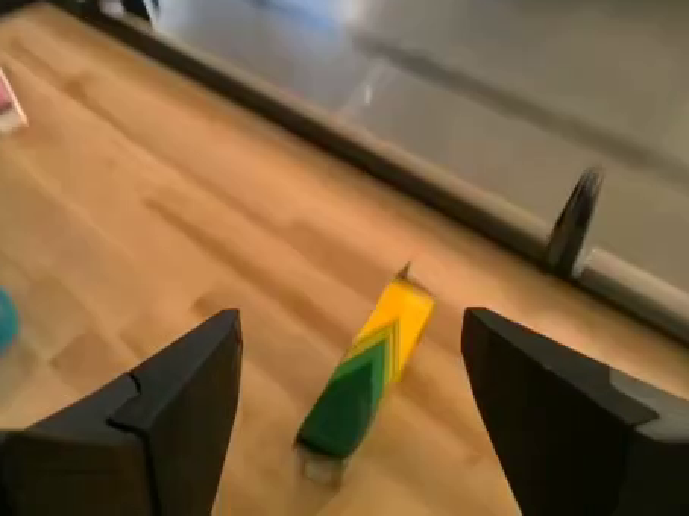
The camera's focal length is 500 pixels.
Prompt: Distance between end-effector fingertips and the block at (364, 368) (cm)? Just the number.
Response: 15.4

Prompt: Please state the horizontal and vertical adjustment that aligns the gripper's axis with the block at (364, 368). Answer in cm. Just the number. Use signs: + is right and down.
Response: [1.8, 9.3]

